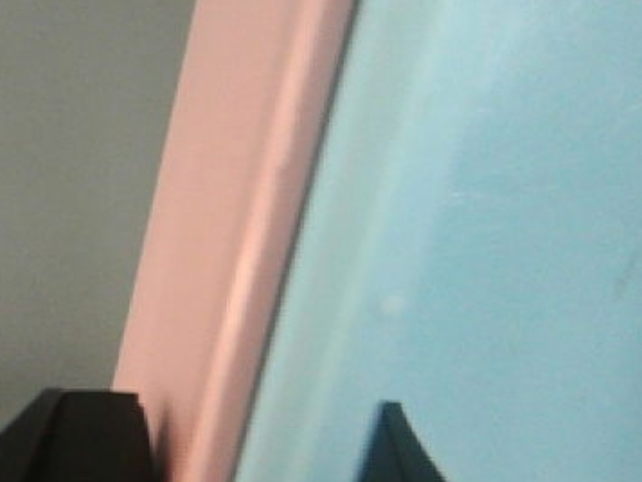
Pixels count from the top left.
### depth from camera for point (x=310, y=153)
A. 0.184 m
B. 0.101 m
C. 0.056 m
B

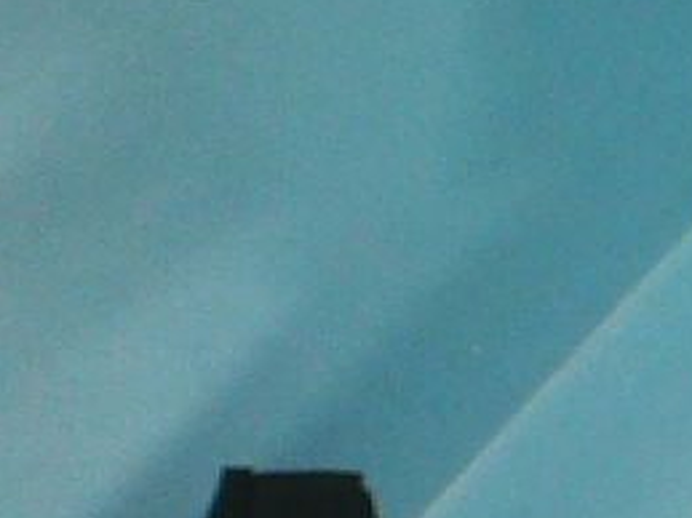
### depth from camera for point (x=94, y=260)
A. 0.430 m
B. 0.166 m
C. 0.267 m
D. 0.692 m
B

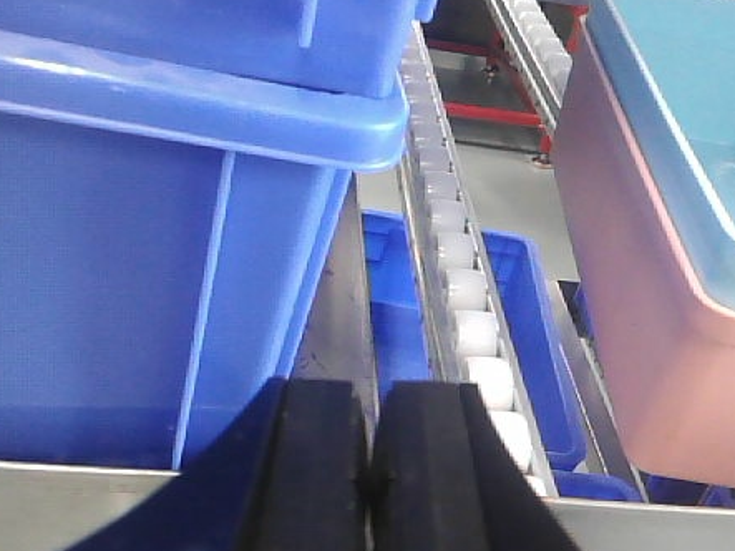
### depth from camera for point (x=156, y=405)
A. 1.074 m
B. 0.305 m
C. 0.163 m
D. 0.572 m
B

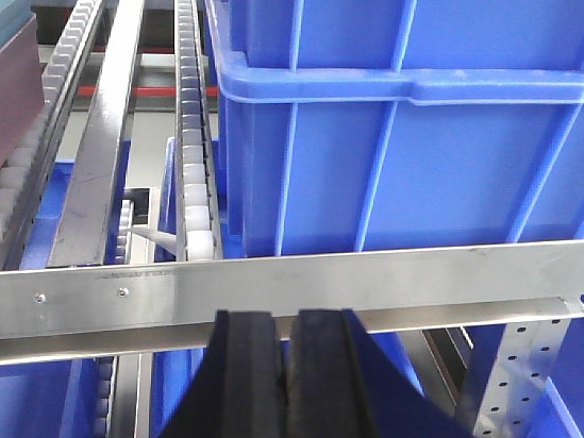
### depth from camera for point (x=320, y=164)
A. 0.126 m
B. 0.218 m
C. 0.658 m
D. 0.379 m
D

